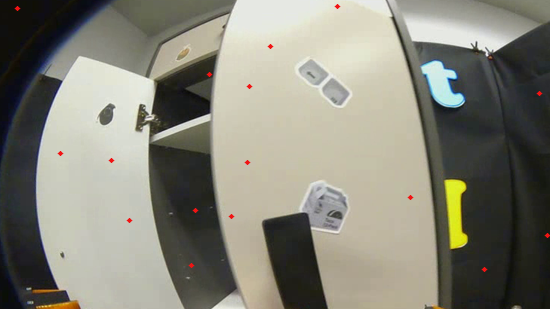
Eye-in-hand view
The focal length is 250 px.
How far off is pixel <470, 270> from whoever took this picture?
~0.659m

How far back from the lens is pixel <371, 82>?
~0.288m

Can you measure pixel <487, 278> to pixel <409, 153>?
~1.017m

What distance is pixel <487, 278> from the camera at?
~0.615m

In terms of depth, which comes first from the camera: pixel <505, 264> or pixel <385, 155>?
pixel <385, 155>

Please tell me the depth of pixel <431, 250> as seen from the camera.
~0.238m

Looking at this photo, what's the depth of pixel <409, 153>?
~0.271m

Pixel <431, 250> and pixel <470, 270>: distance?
~0.842m

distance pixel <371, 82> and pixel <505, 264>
~1.133m

